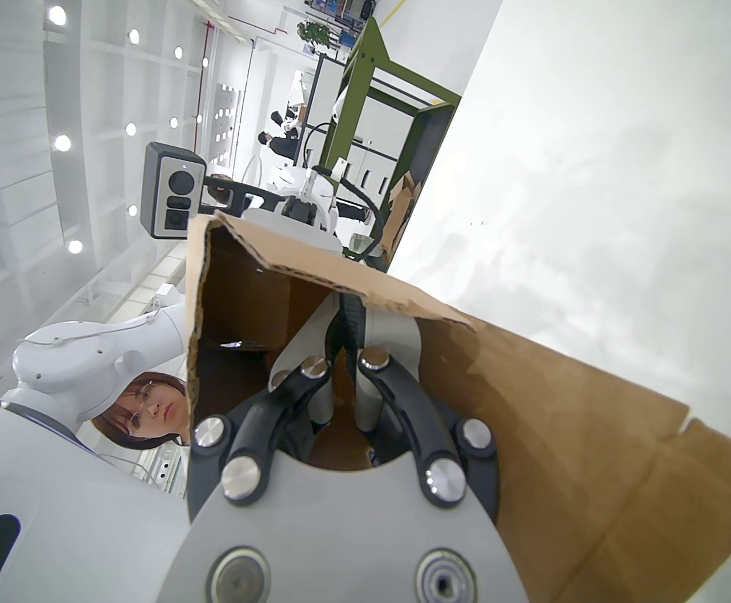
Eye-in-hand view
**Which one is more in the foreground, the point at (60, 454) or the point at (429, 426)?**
point at (429, 426)

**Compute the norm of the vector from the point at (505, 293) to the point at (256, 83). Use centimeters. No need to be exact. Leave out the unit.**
706

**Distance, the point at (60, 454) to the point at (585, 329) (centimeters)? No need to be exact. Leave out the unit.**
52

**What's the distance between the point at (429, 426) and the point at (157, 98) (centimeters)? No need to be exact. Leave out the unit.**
646

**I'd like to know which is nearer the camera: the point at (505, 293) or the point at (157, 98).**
point at (505, 293)

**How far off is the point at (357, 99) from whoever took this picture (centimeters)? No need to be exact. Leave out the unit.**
73

